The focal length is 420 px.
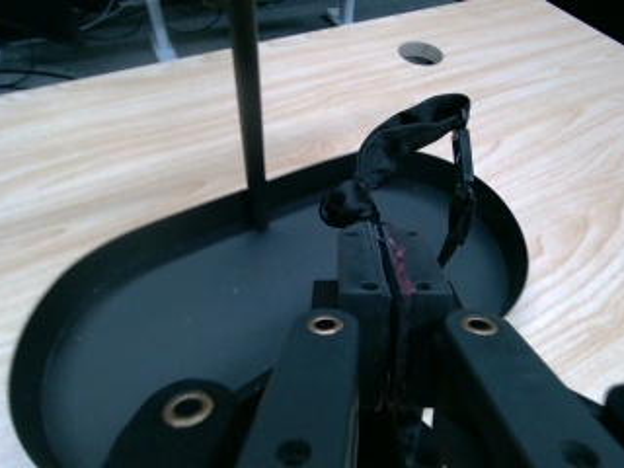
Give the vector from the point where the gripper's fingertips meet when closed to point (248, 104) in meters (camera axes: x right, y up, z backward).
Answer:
(-0.046, 0.070, -0.092)

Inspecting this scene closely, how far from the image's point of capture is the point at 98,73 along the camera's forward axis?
4.853 feet

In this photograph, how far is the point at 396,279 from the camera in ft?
0.281

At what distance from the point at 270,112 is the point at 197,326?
0.686 feet

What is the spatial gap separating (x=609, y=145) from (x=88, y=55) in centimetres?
167.2

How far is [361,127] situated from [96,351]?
10.32 inches

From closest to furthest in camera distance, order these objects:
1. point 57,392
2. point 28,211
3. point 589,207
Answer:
point 57,392 → point 28,211 → point 589,207

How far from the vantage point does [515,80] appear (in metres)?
0.429

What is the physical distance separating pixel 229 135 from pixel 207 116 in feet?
0.109

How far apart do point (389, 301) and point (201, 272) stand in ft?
0.690

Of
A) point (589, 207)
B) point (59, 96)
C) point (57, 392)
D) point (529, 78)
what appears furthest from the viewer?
point (529, 78)

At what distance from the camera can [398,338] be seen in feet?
0.268

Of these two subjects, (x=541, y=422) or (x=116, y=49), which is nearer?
(x=541, y=422)

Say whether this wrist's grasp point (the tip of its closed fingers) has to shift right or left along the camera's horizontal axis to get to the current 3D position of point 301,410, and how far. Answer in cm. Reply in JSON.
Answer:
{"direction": "left", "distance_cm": 1.7}

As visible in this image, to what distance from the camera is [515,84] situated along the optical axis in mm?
424

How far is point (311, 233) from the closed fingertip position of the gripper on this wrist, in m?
0.183

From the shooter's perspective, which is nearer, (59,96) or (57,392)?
(57,392)

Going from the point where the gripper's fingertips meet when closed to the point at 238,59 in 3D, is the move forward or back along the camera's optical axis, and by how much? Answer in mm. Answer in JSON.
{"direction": "forward", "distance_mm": 71}

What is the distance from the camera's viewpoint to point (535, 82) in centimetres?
42.7

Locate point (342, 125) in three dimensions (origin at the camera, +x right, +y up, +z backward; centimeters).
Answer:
(2.7, 9.5, -37.2)

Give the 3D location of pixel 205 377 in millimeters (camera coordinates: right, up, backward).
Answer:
(-57, -78, -233)

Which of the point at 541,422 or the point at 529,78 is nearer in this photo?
the point at 541,422

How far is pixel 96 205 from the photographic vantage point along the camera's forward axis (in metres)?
0.307

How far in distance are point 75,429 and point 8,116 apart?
0.907 ft

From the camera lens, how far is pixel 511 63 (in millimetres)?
450

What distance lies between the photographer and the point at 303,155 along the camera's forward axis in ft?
1.138

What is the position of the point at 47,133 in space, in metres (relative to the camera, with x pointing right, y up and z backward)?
(-0.211, 0.081, -0.350)
